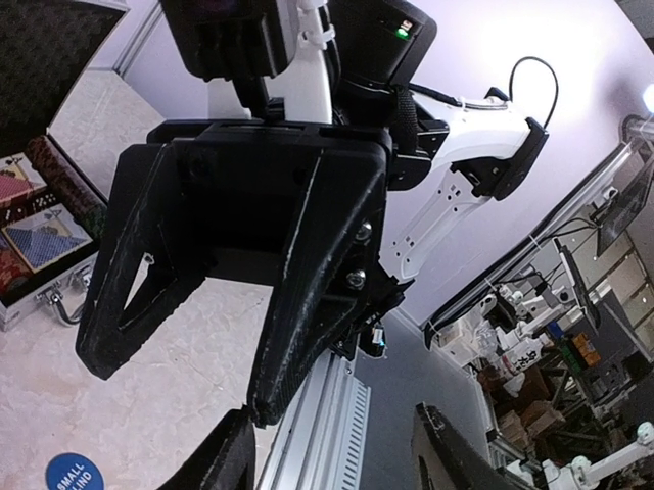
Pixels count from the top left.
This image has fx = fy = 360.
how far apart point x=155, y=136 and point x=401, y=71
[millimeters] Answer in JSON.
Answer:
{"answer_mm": 131}
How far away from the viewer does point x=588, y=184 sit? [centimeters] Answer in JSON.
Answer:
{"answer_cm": 66.7}
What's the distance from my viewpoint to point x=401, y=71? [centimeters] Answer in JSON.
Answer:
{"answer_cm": 18.1}
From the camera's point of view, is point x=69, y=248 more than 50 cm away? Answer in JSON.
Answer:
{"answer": false}
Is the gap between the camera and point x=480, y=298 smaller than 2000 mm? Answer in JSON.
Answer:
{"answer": true}
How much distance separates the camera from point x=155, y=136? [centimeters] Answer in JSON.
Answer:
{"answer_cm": 13.2}
